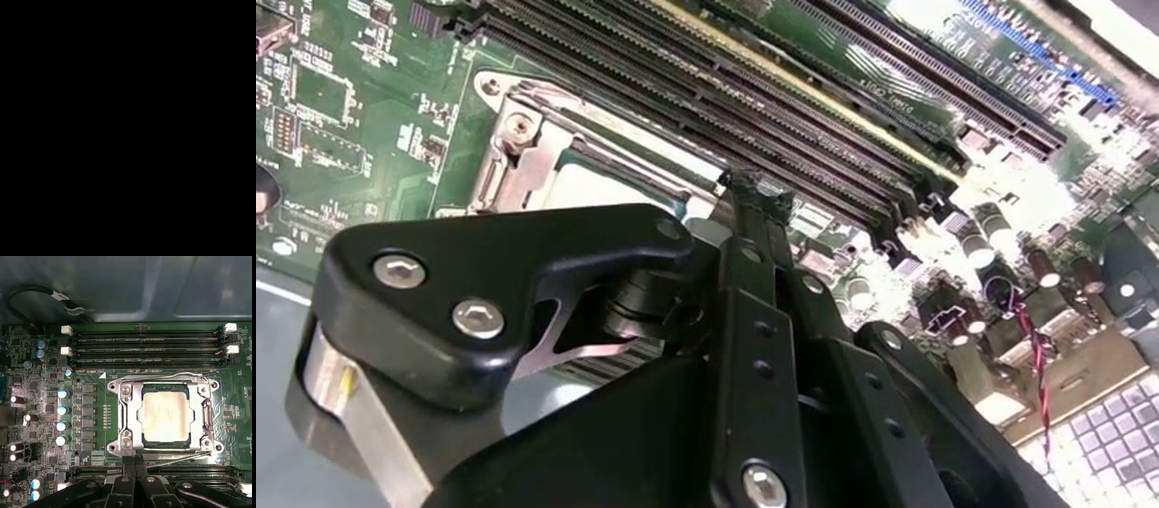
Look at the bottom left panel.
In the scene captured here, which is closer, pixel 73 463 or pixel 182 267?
pixel 182 267

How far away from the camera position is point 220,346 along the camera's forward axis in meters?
0.195

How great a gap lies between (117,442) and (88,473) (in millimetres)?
36

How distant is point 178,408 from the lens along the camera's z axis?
0.183 meters

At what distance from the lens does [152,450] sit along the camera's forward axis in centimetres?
18.3

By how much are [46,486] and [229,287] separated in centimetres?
21.9

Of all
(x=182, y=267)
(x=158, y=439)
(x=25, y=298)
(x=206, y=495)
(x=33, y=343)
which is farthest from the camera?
(x=33, y=343)

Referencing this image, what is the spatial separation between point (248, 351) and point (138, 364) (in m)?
0.106

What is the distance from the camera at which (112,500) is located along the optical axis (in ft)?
0.283

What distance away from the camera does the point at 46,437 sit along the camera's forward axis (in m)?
0.186

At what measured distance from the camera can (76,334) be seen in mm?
194

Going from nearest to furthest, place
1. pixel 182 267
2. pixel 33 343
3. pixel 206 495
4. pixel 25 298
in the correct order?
pixel 206 495, pixel 182 267, pixel 25 298, pixel 33 343

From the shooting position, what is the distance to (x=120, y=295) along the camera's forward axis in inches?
6.59

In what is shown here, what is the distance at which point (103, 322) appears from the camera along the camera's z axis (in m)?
0.206

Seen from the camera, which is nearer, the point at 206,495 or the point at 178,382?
the point at 206,495

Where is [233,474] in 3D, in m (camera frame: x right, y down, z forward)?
(0.090, 0.077, 0.174)

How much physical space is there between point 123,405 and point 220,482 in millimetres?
105

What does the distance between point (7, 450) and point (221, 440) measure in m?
0.192

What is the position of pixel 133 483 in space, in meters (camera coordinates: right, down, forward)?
(0.004, 0.051, 0.104)

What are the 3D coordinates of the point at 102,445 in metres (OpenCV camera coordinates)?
(-0.021, 0.056, 0.185)

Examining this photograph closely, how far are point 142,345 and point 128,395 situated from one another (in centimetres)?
4.9

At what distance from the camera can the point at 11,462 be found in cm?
18.1
